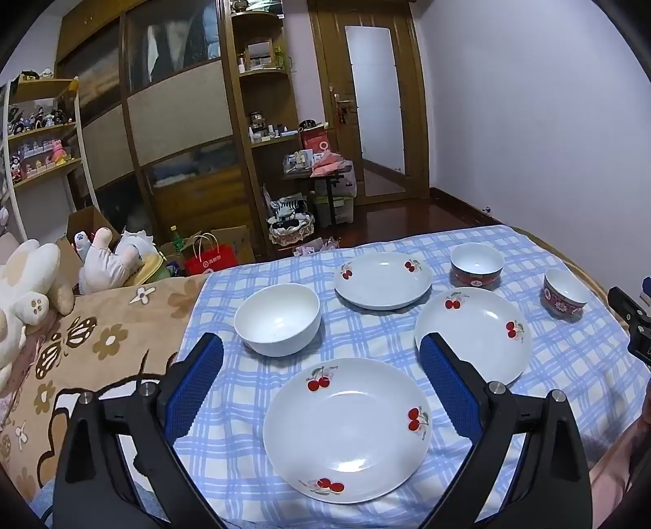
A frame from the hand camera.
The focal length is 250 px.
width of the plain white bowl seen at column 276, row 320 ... 13.3 cm
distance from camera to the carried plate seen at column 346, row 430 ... 24.5 cm
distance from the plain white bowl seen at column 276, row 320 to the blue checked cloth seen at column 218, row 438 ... 22.1 cm
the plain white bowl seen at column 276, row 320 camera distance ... 41.7 cm
